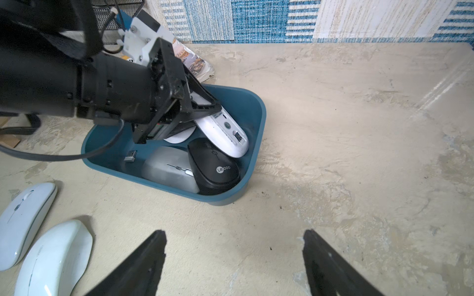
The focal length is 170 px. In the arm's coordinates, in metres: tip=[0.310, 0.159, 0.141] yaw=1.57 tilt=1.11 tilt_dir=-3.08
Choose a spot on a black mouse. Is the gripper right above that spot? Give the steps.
Black mouse: at (212, 167)
Spot straight below the gripper: (246, 261)
Gap right in the picture ≈ -0.040 m
Gap up in the picture ≈ 0.097 m
Picture right, in the arm's axes = (cos(yaw), sin(yaw)) = (cos(1.57), sin(1.57)) = (0.001, 1.000)
Picture up, in the arm's axes = (-sin(yaw), cos(yaw)) = (-1.000, 0.001)
Move = gap right × picture right + gap up × picture up = -0.040 × (0.001, 1.000) + 0.097 × (-1.000, 0.001) = (-0.097, -0.040) m
Target = tip + move = (0.310, 0.159) + (-0.097, -0.040) = (0.213, 0.119) m
Distance to move = √((-0.097)² + (-0.040)²) = 0.105 m
Lined up (within 0.02 m)? 0.105 ≥ 0.02, so no
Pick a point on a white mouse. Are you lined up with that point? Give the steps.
White mouse: at (225, 133)
Spot straight below the gripper: (246, 261)
Gap right in the picture ≈ -0.023 m
Gap up in the picture ≈ 0.139 m
Picture right, in the arm's axes = (cos(yaw), sin(yaw)) = (cos(1.57), sin(1.57)) = (0.001, 1.000)
Picture up, in the arm's axes = (-sin(yaw), cos(yaw)) = (-1.000, 0.001)
Move = gap right × picture right + gap up × picture up = -0.023 × (0.001, 1.000) + 0.139 × (-1.000, 0.001) = (-0.139, -0.023) m
Target = tip + move = (0.310, 0.159) + (-0.139, -0.023) = (0.171, 0.136) m
Distance to move = √((-0.139)² + (-0.023)²) = 0.141 m
Lined up (within 0.02 m)? 0.141 ≥ 0.02, so no
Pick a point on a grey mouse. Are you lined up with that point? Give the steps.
Grey mouse: at (167, 169)
Spot straight below the gripper: (246, 261)
Gap right in the picture ≈ -0.109 m
Gap up in the picture ≈ 0.102 m
Picture right, in the arm's axes = (cos(yaw), sin(yaw)) = (cos(1.57), sin(1.57)) = (0.001, 1.000)
Picture up, in the arm's axes = (-sin(yaw), cos(yaw)) = (-1.000, 0.001)
Move = gap right × picture right + gap up × picture up = -0.109 × (0.001, 1.000) + 0.102 × (-1.000, 0.001) = (-0.102, -0.109) m
Target = tip + move = (0.310, 0.159) + (-0.102, -0.109) = (0.208, 0.050) m
Distance to move = √((-0.102)² + (-0.109)²) = 0.149 m
Lined up (within 0.02 m)? 0.149 ≥ 0.02, so no
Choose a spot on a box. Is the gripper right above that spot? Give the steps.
Box: at (253, 120)
Spot straight below the gripper: (246, 261)
Gap right in the picture ≈ 0.019 m
Gap up in the picture ≈ 0.177 m
Picture right, in the arm's axes = (cos(yaw), sin(yaw)) = (cos(1.57), sin(1.57)) = (0.001, 1.000)
Picture up, in the arm's axes = (-sin(yaw), cos(yaw)) = (-1.000, 0.001)
Move = gap right × picture right + gap up × picture up = 0.019 × (0.001, 1.000) + 0.177 × (-1.000, 0.001) = (-0.177, 0.019) m
Target = tip + move = (0.310, 0.159) + (-0.177, 0.019) = (0.133, 0.178) m
Distance to move = √((-0.177)² + 0.019²) = 0.178 m
Lined up (within 0.02 m)? 0.178 ≥ 0.02, so no
